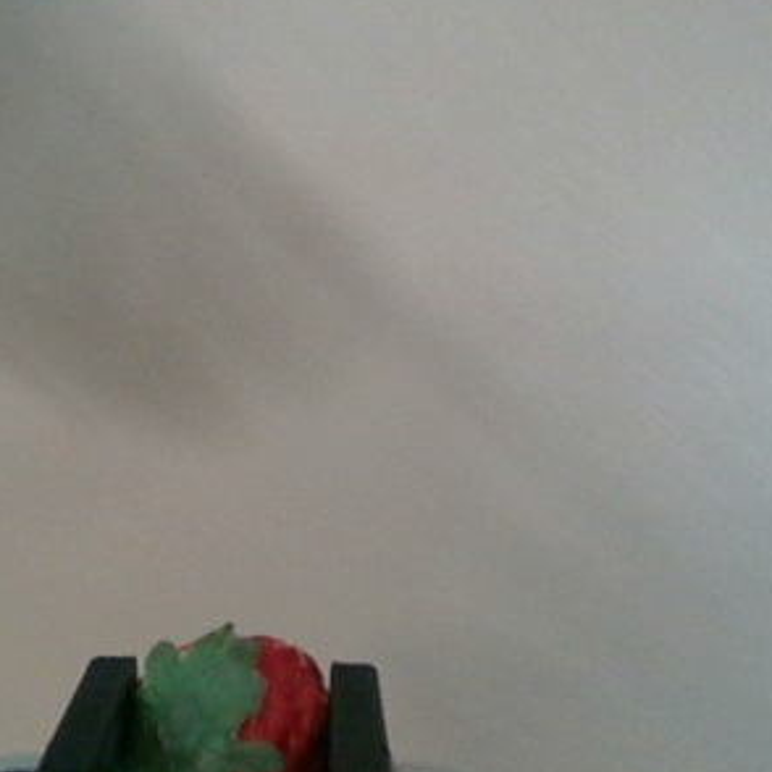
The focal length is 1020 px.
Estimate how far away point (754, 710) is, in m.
0.253
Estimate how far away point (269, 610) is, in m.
0.263
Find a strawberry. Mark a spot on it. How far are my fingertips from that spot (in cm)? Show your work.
Where the fingertips would meet: at (230, 758), depth ≈ 16.4 cm
Strawberry: at (229, 710), depth ≈ 14.0 cm
Ahead = object depth - fingertip depth = 14.0 - 16.4 = -2.4 cm
Right of the fingertips ≈ 0.1 cm
Down from the fingertips ≈ -1.6 cm
Straight-line distance = sqrt(ahead^2 + right^2 + down^2) = sqrt((-2.4)^2 + 0.1^2 + (-1.6)^2) = 2.9 cm
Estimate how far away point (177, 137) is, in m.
0.231
